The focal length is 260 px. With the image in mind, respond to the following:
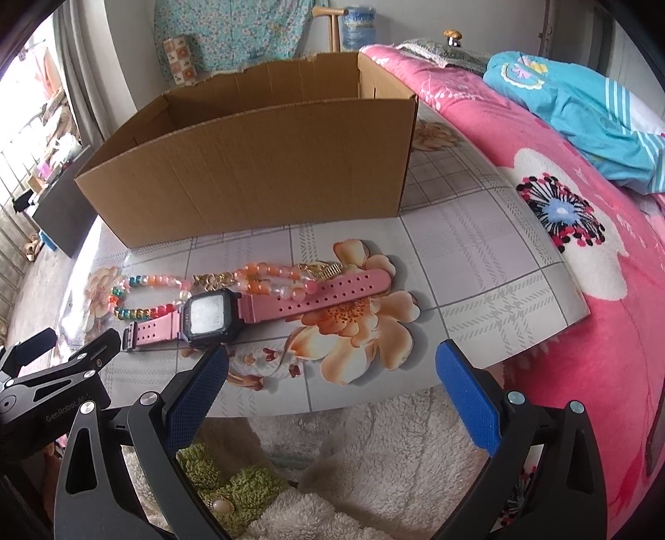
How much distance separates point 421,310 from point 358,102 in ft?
0.41

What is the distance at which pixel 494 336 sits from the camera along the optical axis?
139 mm

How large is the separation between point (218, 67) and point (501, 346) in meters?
2.30

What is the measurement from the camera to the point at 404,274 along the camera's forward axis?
0.17 meters

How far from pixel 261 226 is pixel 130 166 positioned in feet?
0.38

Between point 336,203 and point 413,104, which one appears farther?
point 336,203

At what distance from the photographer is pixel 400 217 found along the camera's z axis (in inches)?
7.72

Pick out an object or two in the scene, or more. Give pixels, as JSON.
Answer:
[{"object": "orange-and-pink bead bracelet", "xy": [270, 281]}, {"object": "pink floral bedspread", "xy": [581, 249]}, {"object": "turquoise garment", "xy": [581, 104]}]

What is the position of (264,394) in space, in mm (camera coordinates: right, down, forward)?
(-37, 68, 131)

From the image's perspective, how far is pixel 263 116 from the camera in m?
0.11

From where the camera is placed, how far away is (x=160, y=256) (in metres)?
0.20

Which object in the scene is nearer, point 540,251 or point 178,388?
point 178,388

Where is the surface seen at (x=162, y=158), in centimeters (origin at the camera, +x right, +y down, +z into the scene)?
(-10.6, -7.4, 12.5)

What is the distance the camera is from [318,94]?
0.28 metres

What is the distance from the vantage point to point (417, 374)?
0.434 ft

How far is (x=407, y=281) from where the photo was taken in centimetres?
16.4

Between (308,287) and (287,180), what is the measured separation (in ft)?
0.23

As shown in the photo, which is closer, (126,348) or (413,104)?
(413,104)
